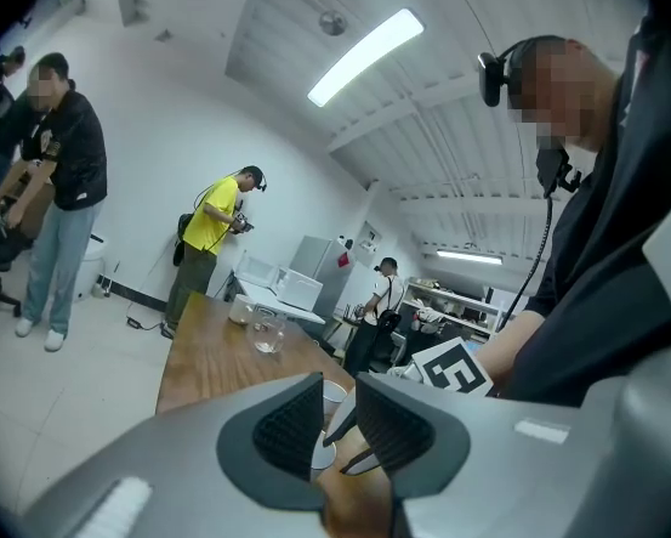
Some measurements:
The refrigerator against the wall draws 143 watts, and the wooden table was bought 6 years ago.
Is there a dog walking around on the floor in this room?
No, there is no dog in view.
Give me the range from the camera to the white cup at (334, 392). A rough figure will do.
0.4 meters
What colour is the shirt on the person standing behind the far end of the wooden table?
The shirt is bright yellow.
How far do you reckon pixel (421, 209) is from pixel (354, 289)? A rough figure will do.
1.7 meters
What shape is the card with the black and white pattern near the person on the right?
The card is square.
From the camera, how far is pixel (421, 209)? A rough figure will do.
2.7 meters
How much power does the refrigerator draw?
143 watts
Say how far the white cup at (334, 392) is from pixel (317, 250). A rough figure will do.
1.7 meters
